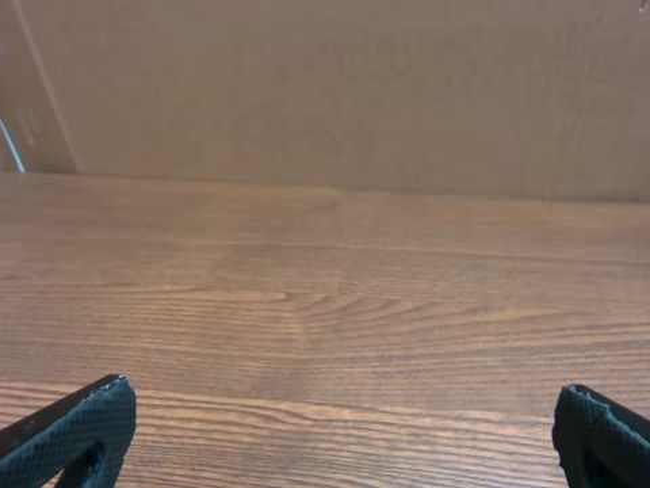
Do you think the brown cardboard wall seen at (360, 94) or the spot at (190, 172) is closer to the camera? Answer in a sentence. Of the brown cardboard wall seen at (360, 94) and the spot at (190, 172), nearest the camera position is the brown cardboard wall seen at (360, 94).
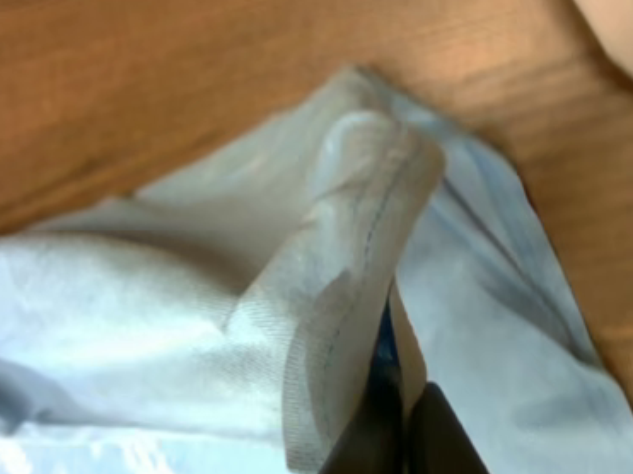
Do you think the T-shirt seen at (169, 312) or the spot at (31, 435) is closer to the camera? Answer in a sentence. Of the T-shirt seen at (169, 312) and the spot at (31, 435), nearest the camera position is the T-shirt seen at (169, 312).
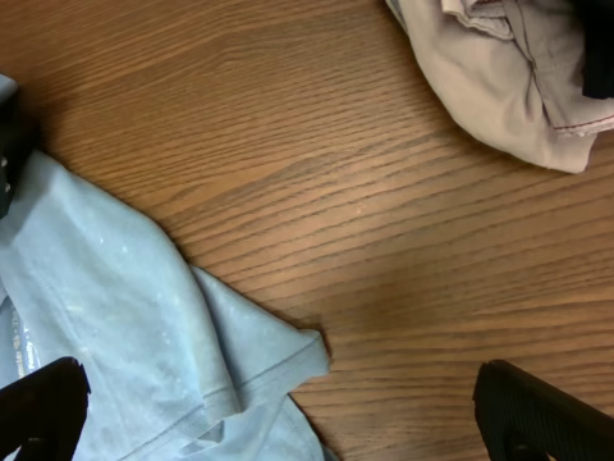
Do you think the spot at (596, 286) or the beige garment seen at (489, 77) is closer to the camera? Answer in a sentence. Of the spot at (596, 286) and the beige garment seen at (489, 77), nearest the camera position is the beige garment seen at (489, 77).
